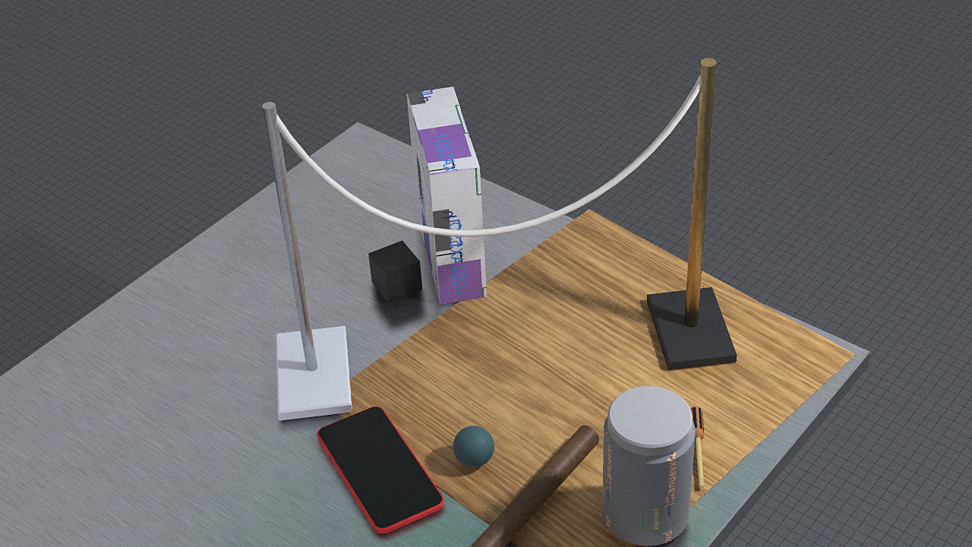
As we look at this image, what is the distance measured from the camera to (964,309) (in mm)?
2665

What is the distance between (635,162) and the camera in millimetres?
1505

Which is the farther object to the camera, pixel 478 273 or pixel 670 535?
pixel 478 273

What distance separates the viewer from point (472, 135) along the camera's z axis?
10.269ft

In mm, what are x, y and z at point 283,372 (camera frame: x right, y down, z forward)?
(-223, 109, 1631)

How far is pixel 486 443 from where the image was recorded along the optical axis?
151.2cm

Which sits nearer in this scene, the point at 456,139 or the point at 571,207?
the point at 571,207

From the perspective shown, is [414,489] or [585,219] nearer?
[414,489]

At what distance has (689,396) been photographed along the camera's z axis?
160.0 centimetres

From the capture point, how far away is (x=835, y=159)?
3.016 m

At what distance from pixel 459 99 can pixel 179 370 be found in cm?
166.7

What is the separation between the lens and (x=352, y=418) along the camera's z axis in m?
1.584

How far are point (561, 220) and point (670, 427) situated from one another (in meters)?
0.516

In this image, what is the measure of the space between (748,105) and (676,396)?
1.872 metres

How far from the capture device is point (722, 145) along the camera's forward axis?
306.7 cm

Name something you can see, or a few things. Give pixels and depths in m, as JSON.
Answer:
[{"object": "jar", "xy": [648, 466], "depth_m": 1.366}, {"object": "screwdriver", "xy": [699, 437], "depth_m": 1.541}]

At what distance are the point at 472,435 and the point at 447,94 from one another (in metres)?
0.425

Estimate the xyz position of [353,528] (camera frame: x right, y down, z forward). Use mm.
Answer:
(-132, 255, 1482)
